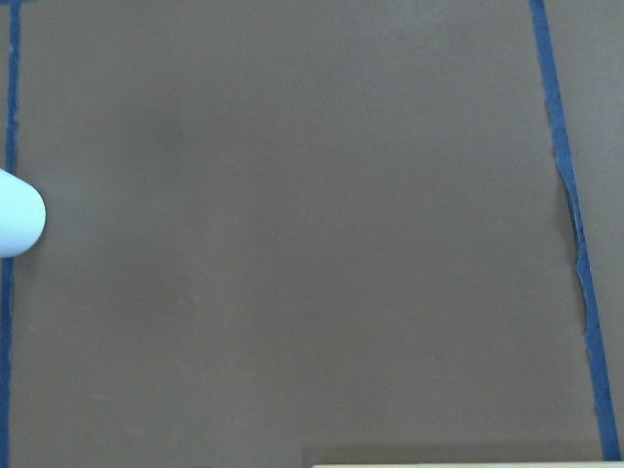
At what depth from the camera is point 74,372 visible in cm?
31.9

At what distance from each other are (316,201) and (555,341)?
0.591 ft

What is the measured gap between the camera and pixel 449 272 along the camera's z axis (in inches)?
11.84

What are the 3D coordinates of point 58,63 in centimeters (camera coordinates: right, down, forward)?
(-20.0, -13.3, 35.3)

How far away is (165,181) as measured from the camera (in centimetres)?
33.0

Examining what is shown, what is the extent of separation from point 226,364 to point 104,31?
0.272 m

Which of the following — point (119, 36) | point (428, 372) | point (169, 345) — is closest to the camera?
point (428, 372)

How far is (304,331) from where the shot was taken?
1.006 feet

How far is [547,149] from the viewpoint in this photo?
0.303 m

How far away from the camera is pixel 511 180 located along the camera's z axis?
30.3 centimetres

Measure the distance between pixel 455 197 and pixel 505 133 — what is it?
5.6 cm

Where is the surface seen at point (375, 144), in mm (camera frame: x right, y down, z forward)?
(44, -62, 316)

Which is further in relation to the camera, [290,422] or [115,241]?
[115,241]

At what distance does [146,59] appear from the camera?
0.345 metres

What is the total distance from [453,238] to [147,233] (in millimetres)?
216

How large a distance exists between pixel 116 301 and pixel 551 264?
0.299 m

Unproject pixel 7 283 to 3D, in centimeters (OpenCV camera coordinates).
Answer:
(-22.7, 3.8, 33.3)

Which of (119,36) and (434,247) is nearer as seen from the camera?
(434,247)

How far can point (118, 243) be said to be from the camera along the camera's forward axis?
0.329 metres

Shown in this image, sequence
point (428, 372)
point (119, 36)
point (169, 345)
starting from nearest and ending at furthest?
point (428, 372)
point (169, 345)
point (119, 36)

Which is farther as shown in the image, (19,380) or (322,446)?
(19,380)

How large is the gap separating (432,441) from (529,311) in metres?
0.105

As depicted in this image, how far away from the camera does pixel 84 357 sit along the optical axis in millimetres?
320
